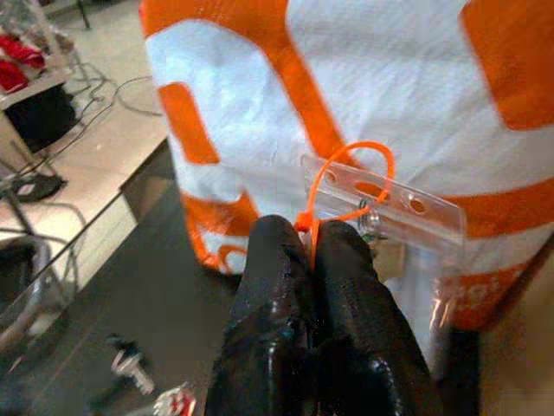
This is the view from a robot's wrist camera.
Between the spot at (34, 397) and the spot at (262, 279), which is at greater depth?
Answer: The spot at (34, 397).
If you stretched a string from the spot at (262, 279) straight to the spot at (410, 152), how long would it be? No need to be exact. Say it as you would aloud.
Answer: Twelve centimetres.
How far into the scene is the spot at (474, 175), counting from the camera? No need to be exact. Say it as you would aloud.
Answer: Sixteen centimetres.
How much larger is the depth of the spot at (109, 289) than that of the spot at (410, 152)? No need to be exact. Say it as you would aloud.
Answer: Fifteen centimetres.
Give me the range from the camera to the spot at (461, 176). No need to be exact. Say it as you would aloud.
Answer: Sixteen centimetres.
